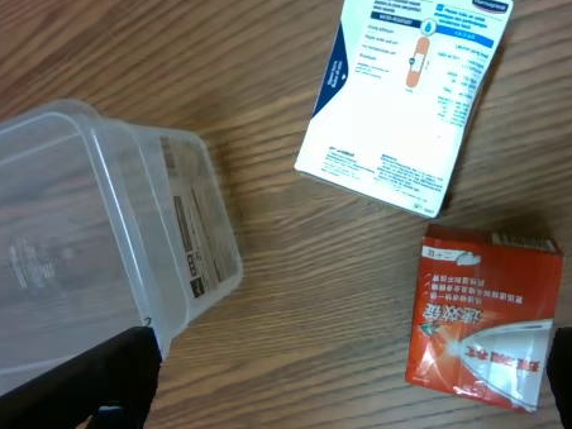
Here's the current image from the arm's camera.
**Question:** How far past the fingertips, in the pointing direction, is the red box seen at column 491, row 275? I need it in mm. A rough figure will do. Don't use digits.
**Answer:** one hundred five millimetres

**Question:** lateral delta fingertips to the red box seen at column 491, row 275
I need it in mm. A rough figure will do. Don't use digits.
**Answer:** right by seventy-three millimetres

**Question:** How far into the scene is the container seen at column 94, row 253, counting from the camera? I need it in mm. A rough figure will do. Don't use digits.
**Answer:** three hundred twenty millimetres

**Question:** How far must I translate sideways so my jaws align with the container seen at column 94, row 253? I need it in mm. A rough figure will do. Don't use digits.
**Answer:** left by two hundred one millimetres

